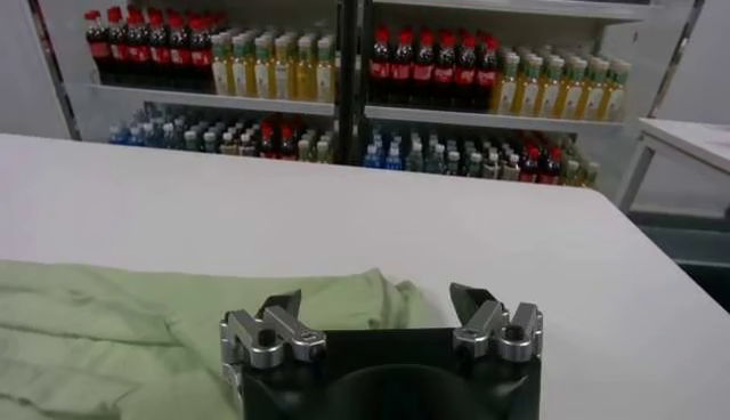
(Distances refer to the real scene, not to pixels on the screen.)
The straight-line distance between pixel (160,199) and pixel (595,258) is 58.2 centimeters.
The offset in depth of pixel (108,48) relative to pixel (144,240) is 84.5 centimeters.
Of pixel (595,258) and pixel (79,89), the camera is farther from pixel (79,89).
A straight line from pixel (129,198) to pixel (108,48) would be 110.0 centimeters long.
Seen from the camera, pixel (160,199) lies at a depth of 52.3 centimeters.
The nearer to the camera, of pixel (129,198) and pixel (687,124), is pixel (129,198).
